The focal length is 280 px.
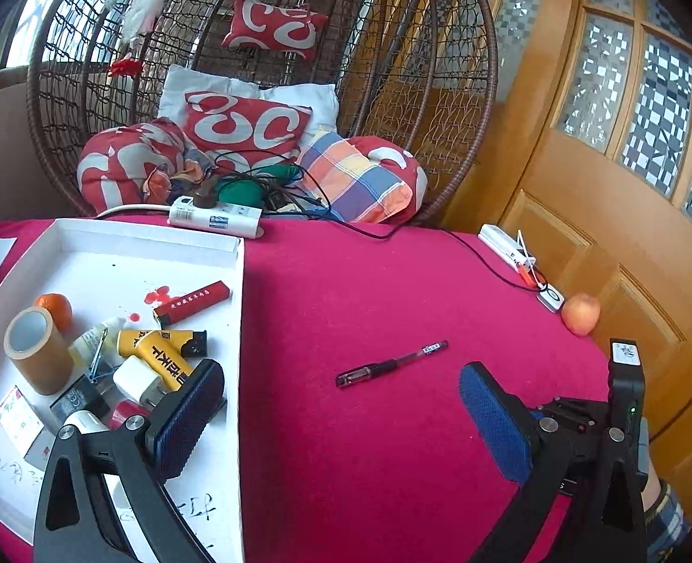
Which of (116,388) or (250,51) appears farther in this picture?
(250,51)

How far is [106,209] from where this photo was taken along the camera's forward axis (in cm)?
29.4

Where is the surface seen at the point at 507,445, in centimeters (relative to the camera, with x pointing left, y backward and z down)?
(-5.1, -6.7, 5.1)

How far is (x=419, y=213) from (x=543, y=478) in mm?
583

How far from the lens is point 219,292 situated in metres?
0.255

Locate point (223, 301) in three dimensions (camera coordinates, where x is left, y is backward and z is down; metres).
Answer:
(0.120, -0.262, 0.019)

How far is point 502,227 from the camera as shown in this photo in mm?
677

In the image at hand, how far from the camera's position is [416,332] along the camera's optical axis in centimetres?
31.7

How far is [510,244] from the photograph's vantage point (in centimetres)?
58.9

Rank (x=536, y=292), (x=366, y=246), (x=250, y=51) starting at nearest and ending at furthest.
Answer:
(x=366, y=246) → (x=536, y=292) → (x=250, y=51)

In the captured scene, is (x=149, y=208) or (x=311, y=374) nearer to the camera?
(x=311, y=374)

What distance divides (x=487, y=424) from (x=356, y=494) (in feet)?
0.436

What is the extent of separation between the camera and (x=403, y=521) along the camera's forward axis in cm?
14.7

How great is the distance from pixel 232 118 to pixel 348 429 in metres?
0.782

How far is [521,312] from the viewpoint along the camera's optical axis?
0.433m

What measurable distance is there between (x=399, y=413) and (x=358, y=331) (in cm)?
9.8

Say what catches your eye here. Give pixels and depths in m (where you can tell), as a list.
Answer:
- power strip (215, 217): 0.330 m
- white charger block (506, 250): 0.589 m
- tape roll (35, 349)
- white tray (235, 307): 0.222 m
- pen (390, 364): 0.258 m
- apple (581, 314): 0.408 m

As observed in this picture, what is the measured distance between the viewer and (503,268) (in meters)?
0.564
